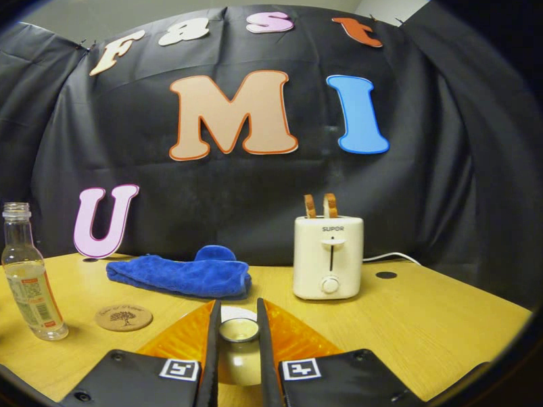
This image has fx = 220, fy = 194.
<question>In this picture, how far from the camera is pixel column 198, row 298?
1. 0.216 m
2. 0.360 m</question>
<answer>2</answer>
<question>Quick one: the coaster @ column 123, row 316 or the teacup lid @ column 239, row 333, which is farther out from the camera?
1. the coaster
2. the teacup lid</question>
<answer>1</answer>
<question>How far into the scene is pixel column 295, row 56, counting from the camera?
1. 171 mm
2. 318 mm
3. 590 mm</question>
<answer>3</answer>
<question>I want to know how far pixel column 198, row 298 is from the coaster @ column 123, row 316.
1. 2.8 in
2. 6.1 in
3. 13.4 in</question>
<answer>2</answer>
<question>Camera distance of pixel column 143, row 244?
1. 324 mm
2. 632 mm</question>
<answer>2</answer>
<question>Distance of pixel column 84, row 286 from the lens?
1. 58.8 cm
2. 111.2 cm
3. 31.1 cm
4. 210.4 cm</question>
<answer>3</answer>
